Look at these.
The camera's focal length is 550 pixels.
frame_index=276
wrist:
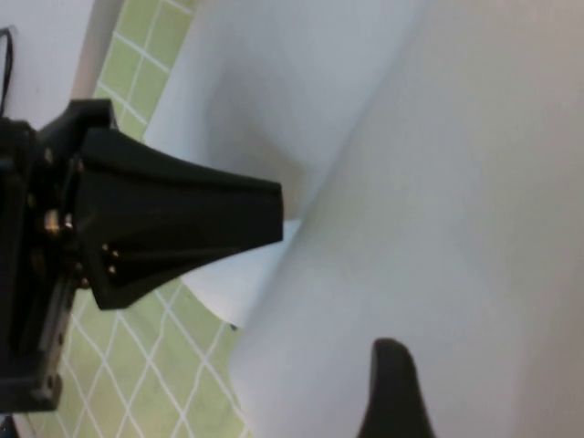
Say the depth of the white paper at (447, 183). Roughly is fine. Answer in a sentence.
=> It's about 19 cm away.
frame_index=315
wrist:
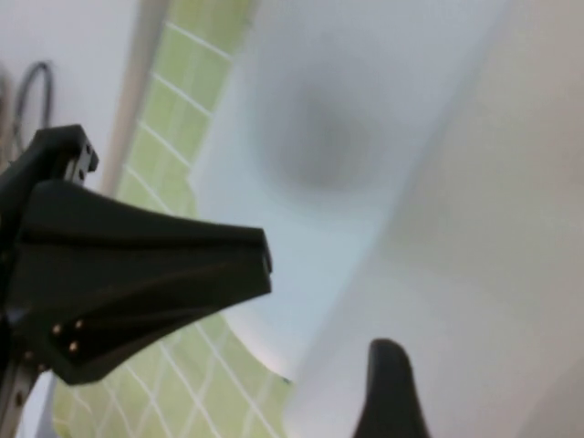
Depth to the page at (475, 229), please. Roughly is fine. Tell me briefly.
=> About 20 cm from the camera.
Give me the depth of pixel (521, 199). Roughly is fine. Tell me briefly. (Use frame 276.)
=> Depth: 17 cm.
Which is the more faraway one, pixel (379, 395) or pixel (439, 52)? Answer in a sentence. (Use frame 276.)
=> Pixel (439, 52) is farther.
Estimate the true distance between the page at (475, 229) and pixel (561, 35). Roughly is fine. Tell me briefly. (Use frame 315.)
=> roughly 7 cm
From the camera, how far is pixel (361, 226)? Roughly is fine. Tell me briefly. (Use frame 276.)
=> 21 cm, roughly.
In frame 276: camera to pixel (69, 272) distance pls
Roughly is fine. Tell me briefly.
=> About 19 cm from the camera.
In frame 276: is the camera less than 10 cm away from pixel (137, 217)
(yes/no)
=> no
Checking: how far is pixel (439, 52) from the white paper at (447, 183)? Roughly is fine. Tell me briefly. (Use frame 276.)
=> About 5 cm.
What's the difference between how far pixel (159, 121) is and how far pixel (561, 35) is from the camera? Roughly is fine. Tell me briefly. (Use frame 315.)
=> Roughly 25 cm.
